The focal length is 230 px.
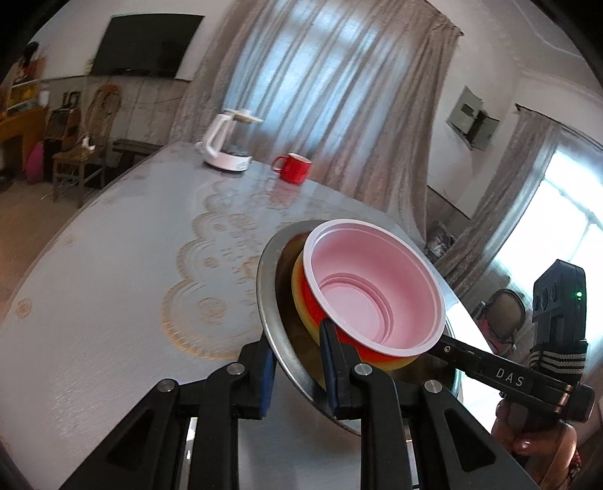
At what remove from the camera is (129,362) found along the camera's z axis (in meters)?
0.151

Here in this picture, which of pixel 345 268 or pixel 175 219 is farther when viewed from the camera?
pixel 175 219

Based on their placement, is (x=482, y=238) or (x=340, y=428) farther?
(x=482, y=238)

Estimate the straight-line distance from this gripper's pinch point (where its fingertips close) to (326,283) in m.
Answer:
0.055

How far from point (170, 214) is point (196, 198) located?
0.288 ft

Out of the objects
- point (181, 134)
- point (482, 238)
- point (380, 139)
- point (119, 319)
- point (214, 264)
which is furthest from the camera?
point (482, 238)

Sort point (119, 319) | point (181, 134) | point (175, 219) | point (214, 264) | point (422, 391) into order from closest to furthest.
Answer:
1. point (422, 391)
2. point (119, 319)
3. point (214, 264)
4. point (175, 219)
5. point (181, 134)

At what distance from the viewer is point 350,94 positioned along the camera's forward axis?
1458mm

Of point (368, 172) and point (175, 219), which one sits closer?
point (175, 219)

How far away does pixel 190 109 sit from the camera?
4.458 ft

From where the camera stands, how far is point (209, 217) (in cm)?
38.2

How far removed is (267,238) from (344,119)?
5.559 feet

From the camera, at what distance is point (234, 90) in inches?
53.29

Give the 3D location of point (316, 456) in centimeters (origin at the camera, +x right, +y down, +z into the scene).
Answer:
(1.5, 17.6, 15.7)

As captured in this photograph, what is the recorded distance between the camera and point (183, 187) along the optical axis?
1.391 ft

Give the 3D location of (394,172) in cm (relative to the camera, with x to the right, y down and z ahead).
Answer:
(80.9, -77.2, 174.3)

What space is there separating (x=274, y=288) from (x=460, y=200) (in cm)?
325.6

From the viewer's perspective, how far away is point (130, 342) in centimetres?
16.5

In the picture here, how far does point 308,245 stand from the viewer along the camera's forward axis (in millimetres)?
145

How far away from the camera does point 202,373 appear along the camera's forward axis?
0.598 ft

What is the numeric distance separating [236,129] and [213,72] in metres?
0.537

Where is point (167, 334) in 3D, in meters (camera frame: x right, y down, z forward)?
(-0.130, 0.070, 0.193)

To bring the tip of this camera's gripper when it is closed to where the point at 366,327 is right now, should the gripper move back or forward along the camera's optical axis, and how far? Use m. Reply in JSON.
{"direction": "forward", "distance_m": 0.035}

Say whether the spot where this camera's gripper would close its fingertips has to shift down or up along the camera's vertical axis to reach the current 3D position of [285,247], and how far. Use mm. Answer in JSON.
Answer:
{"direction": "up", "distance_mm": 45}

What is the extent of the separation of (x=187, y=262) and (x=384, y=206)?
1869 mm

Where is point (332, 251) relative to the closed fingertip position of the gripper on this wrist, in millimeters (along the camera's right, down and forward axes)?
(25, -44, 47)

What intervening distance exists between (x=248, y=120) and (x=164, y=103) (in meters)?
1.578
